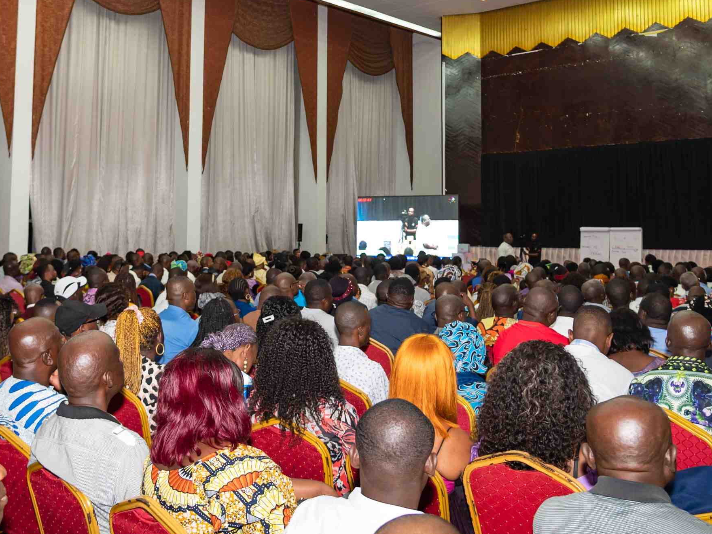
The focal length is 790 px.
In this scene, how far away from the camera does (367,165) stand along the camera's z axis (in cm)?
1800

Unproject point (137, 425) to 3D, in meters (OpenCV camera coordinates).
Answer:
(-0.88, 0.64, 3.12)

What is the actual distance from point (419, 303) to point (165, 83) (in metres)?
9.27

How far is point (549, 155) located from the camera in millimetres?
17438

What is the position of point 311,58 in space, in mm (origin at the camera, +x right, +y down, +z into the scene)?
(-923, -4265, 16099)

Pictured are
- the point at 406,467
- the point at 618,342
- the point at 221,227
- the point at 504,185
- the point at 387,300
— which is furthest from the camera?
the point at 504,185

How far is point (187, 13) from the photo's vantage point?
13.8m

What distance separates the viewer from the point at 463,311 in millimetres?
4994

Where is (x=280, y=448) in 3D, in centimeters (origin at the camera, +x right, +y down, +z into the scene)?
(-25, 60, 263)

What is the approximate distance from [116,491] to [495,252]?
53.6 ft

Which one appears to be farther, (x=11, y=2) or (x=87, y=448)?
(x=11, y=2)

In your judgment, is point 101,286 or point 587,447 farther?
point 101,286

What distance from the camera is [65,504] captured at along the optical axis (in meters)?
2.07

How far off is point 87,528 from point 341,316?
6.47 ft

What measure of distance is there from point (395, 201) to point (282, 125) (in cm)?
290

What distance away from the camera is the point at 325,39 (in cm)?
1642

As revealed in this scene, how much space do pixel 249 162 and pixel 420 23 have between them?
5.73 metres

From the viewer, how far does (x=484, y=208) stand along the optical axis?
18.1 meters

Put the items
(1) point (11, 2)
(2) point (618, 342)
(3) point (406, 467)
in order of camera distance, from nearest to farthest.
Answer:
(3) point (406, 467), (2) point (618, 342), (1) point (11, 2)

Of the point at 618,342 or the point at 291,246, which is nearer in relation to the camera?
the point at 618,342

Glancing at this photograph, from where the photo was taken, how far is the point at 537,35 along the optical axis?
17266mm

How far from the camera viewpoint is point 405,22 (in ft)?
59.6

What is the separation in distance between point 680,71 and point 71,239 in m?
11.8
